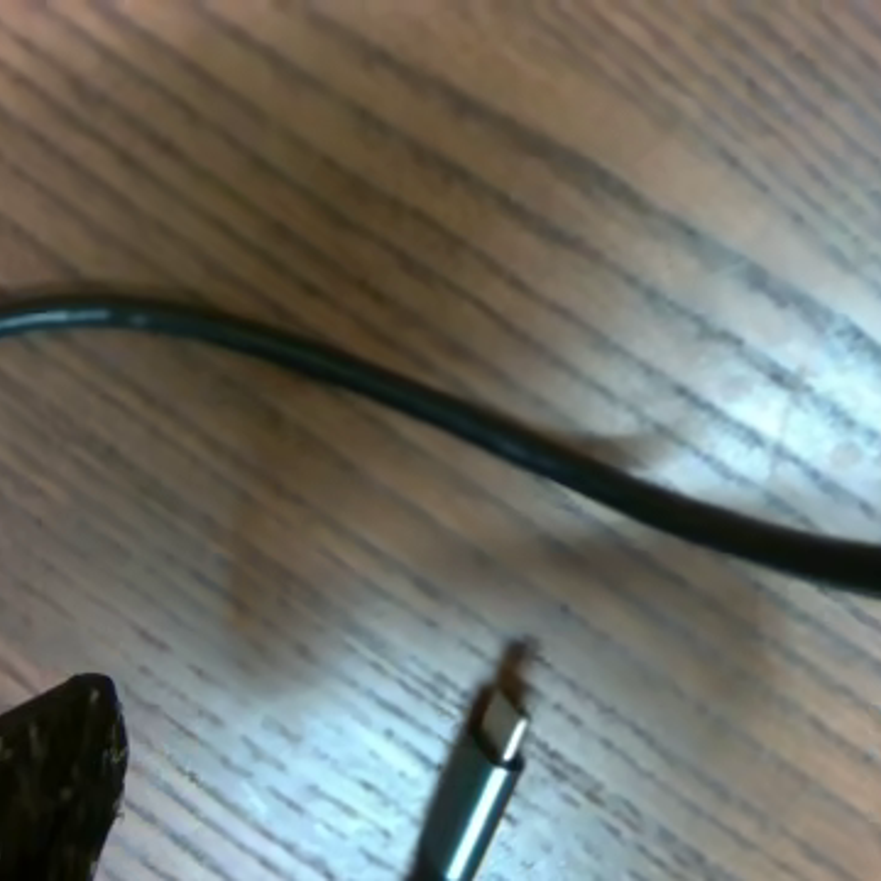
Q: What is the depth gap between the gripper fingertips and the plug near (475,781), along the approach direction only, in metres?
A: 0.015 m.
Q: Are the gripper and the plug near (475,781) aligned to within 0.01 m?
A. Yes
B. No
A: B
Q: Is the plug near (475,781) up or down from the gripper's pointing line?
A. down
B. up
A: A
